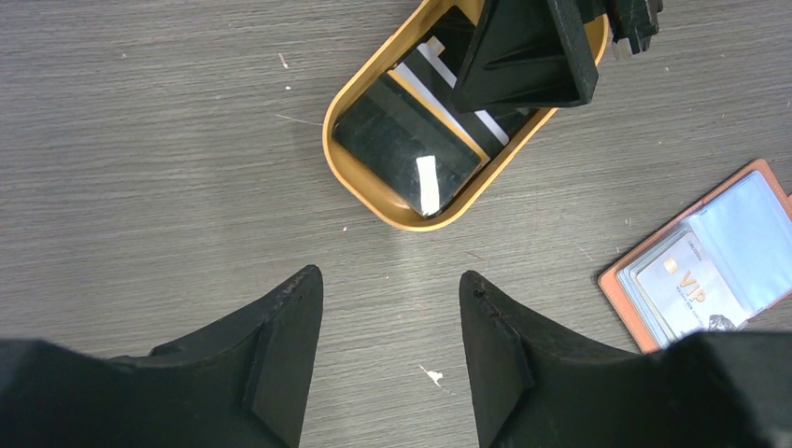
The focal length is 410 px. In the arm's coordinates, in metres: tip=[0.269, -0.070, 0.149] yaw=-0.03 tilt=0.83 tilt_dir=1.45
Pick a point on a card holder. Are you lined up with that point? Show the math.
Card holder: at (705, 274)
Spot straight below the gripper: (372, 242)
Gap right in the image ~ 0.246 m
Gap up in the image ~ -0.024 m
Image right, in the arm's axes = (cos(yaw), sin(yaw)) = (cos(-0.03), sin(-0.03)) = (1.000, -0.030)
Image up, in the arm's axes = (-sin(yaw), cos(yaw)) = (0.030, 1.000)
Move = gap right * image right + gap up * image up = 0.246 * (1.000, -0.030) + (-0.024) * (0.030, 1.000) = (0.245, -0.031) m
Target = tip + move = (0.269, -0.070) + (0.245, -0.031) = (0.514, -0.101) m
Length of the move = sqrt(0.245**2 + (-0.031)**2) = 0.247 m
Lined up (within 0.02 m)? 0.247 >= 0.02, so no
